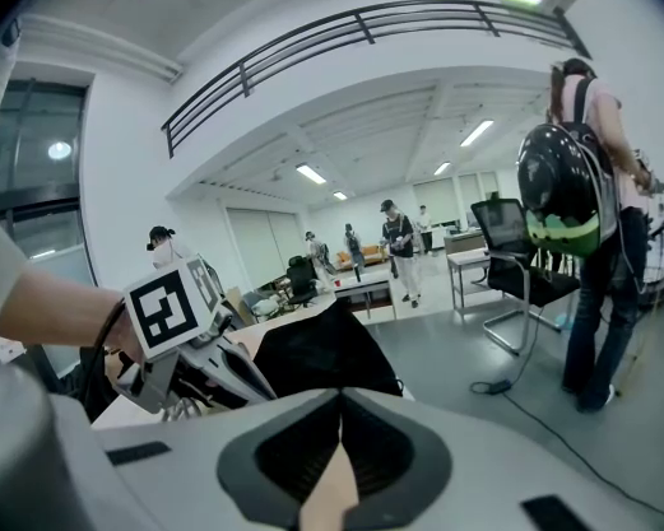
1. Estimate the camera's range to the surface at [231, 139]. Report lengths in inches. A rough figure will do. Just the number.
76
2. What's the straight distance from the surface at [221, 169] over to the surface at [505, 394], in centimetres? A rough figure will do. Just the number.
407
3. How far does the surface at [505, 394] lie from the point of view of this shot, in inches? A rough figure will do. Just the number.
25
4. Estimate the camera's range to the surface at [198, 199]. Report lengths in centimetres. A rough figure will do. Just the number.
291
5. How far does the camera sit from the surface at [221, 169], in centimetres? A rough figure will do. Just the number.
279
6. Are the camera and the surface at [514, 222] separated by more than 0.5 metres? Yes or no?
yes
